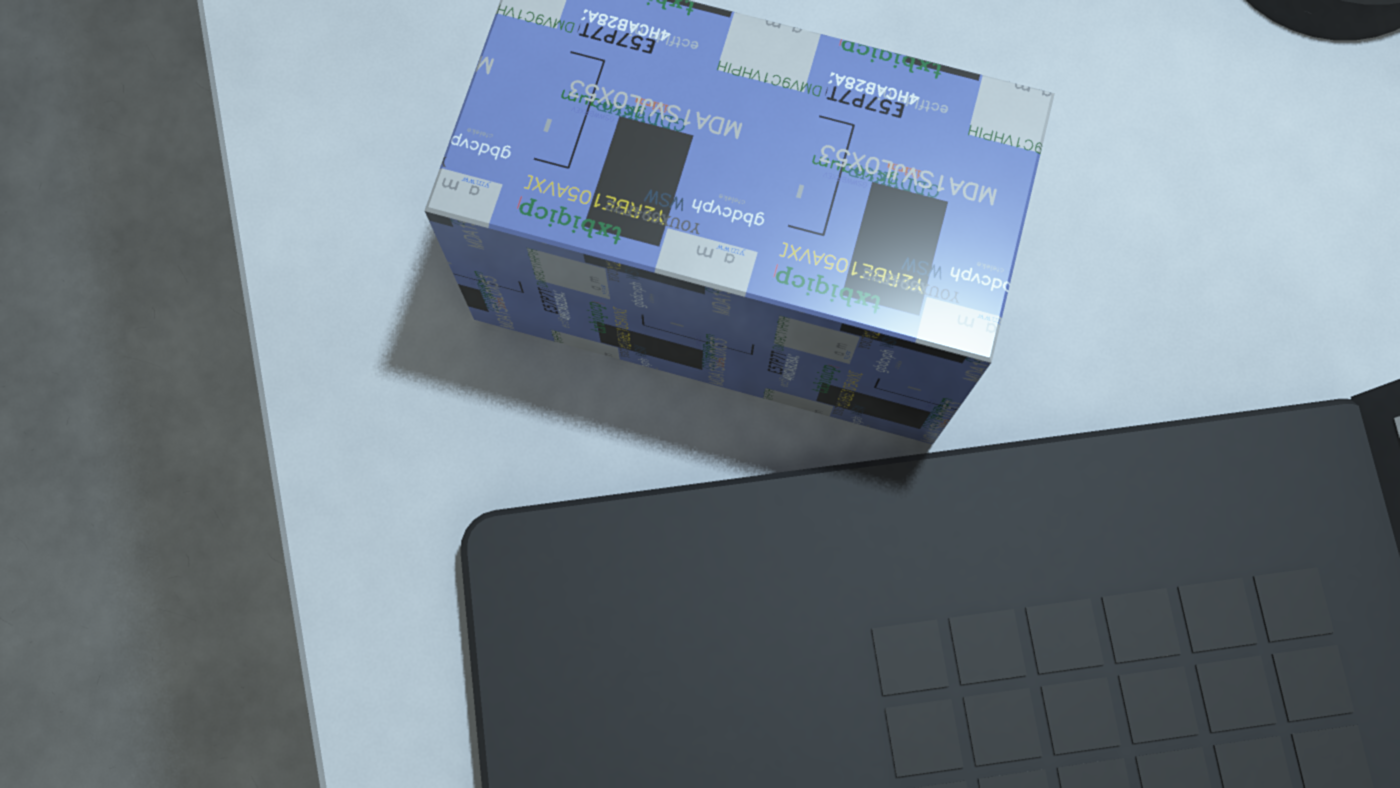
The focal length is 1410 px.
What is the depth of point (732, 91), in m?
0.31
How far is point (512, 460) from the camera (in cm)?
36.4
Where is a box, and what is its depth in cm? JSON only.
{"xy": [741, 204], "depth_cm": 30.3}
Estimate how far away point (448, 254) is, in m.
0.33
